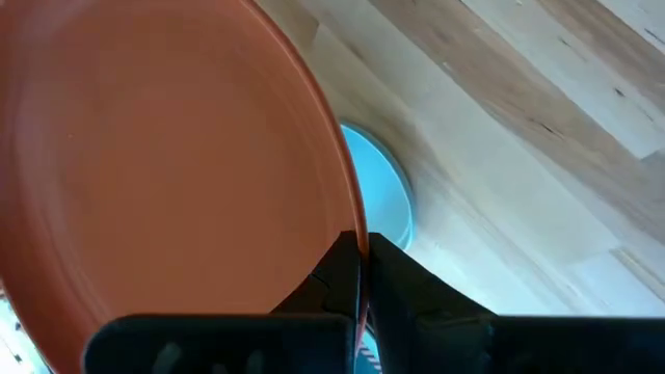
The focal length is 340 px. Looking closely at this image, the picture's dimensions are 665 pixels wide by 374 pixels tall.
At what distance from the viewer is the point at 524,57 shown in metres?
0.220

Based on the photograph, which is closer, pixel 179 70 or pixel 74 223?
pixel 179 70

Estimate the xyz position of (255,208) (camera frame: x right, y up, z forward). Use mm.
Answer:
(-32, -7, 133)

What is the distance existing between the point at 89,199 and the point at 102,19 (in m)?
0.085

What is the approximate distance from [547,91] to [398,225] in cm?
19.1

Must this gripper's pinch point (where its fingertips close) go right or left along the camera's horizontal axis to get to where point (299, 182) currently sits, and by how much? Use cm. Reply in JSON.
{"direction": "left", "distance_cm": 2.3}

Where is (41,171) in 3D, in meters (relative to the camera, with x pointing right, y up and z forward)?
(-0.145, 0.009, 0.165)

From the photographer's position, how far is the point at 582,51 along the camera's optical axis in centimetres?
20.0

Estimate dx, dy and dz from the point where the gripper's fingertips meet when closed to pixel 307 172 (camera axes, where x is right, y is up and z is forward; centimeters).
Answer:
(-2.0, 2.5, 0.7)

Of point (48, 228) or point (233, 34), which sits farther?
point (48, 228)

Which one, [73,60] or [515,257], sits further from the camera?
[515,257]

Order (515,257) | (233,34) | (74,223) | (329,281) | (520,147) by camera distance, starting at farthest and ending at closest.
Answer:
(515,257), (520,147), (74,223), (233,34), (329,281)

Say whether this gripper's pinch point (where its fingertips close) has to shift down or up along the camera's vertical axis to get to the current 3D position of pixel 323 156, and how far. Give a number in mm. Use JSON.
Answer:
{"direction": "up", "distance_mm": 30}

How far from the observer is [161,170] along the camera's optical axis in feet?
0.486

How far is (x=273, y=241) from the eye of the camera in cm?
13.3

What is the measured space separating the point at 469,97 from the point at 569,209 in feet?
0.365

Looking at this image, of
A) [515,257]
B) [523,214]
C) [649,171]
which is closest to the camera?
[649,171]

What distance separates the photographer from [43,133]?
0.157m

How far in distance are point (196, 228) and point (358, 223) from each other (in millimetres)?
85

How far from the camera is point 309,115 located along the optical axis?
10.5 centimetres

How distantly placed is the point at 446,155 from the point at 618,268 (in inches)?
5.89

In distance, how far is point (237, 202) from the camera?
137 mm

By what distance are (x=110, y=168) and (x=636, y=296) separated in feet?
1.146

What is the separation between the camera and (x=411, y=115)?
0.296 meters

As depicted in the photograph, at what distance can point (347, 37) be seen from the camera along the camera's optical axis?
300 millimetres

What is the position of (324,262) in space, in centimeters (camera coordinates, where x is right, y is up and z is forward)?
(-0.2, -1.8, 8.2)

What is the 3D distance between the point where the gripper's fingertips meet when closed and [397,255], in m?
0.024
